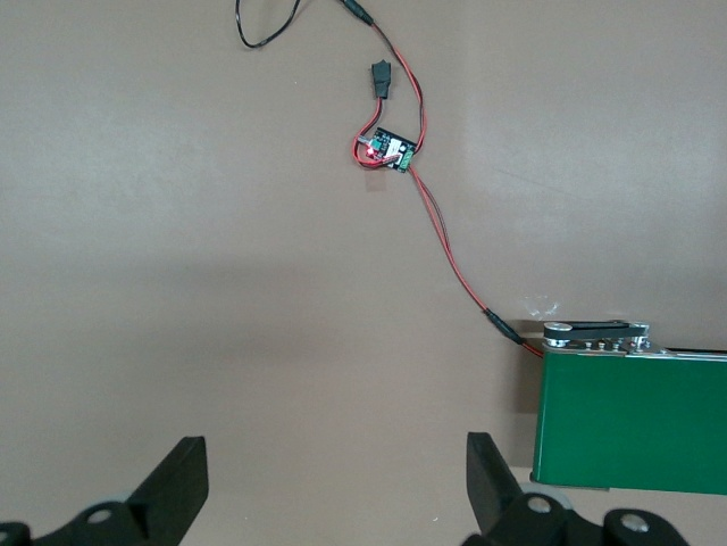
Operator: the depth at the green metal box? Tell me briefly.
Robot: 464 millimetres, roughly.
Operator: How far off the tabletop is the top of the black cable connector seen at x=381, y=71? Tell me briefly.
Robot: Its top is 15 millimetres up.
